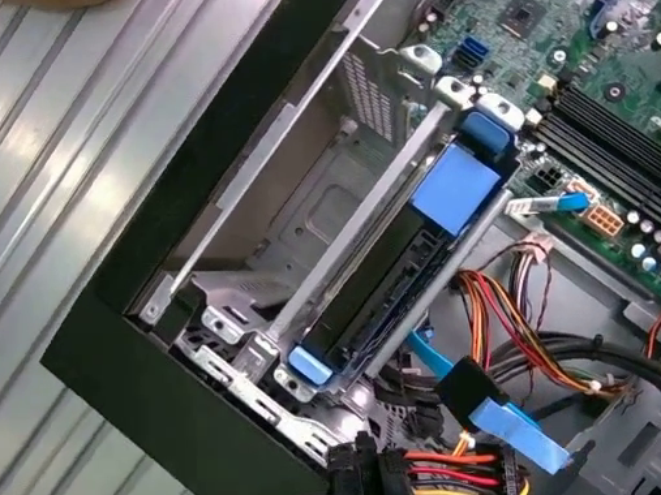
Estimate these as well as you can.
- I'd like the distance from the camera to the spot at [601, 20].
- 12.4 in
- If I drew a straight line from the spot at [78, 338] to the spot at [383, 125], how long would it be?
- 7.7 in
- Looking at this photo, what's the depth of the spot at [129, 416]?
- 7.2 in
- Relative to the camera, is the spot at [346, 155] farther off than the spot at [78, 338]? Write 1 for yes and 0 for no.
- 1
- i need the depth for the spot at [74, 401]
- 14.6 in
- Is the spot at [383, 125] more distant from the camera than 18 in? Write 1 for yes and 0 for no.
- 0
